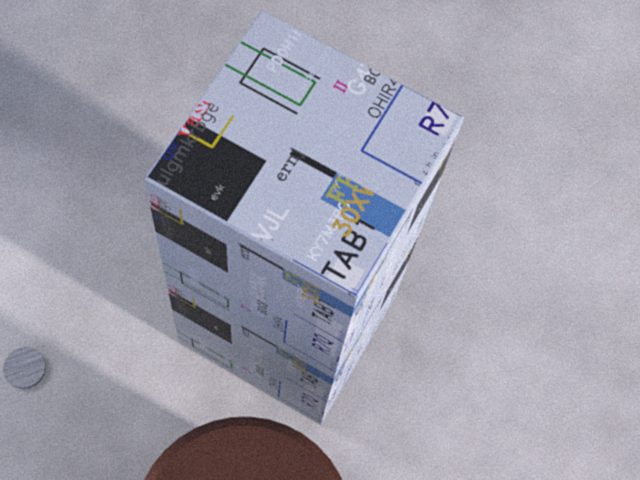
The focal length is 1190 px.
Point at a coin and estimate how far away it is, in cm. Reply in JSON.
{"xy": [24, 367], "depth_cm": 51.7}
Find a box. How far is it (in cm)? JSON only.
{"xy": [294, 210], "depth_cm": 35.1}
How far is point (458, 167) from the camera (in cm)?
56.4
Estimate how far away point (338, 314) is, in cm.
36.6
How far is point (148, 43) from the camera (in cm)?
57.7
